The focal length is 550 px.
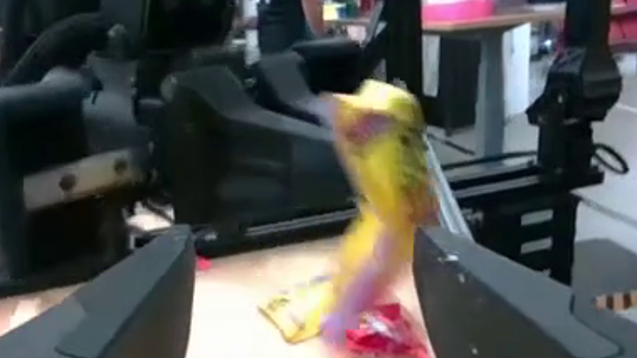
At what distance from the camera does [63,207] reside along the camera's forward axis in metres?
0.161

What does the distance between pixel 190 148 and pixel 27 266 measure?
6.2 centimetres

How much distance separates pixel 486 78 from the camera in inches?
95.06

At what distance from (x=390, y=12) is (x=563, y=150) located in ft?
1.042

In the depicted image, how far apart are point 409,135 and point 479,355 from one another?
6.5 cm

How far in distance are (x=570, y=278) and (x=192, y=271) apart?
76.9 centimetres

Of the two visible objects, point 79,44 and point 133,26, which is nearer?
point 133,26

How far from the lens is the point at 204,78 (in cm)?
18.3

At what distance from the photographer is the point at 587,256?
93.18 inches

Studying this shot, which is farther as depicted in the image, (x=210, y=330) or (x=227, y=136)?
(x=210, y=330)

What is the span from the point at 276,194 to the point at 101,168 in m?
0.058

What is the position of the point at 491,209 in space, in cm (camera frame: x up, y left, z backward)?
(-3.7, -21.4, -71.1)

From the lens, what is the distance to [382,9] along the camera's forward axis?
0.595m

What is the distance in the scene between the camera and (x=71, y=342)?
60 millimetres

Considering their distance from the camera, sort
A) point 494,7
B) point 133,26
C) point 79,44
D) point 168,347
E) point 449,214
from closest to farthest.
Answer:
1. point 168,347
2. point 133,26
3. point 79,44
4. point 449,214
5. point 494,7

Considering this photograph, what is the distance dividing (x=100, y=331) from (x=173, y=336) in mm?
26

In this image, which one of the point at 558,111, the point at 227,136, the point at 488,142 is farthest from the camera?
the point at 488,142

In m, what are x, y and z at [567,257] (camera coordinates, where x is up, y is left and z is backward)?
(-0.103, -0.324, -0.759)

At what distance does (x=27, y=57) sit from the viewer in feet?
0.752

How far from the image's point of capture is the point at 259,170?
0.604 feet

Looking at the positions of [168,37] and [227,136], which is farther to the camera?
[168,37]

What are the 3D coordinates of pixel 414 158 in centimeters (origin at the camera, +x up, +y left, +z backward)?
(0.5, -2.3, -13.9)

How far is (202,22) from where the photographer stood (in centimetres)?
22.1
